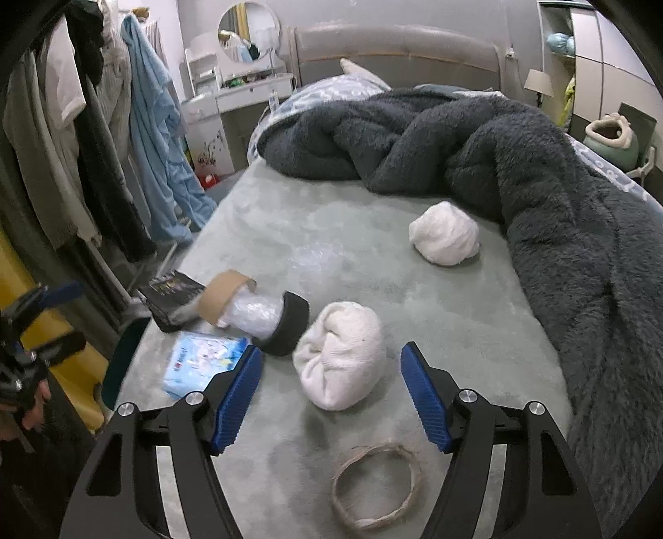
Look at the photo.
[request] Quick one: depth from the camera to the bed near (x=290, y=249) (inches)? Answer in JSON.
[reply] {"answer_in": 11}
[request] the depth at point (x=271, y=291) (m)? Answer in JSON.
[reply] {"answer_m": 0.23}
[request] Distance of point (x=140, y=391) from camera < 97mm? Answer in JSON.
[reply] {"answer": false}
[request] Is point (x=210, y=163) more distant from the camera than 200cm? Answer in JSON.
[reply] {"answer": false}
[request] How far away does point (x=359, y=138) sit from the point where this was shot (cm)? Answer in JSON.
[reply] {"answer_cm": 32}
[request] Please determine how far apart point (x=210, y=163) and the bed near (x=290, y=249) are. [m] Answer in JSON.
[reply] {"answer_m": 1.63}
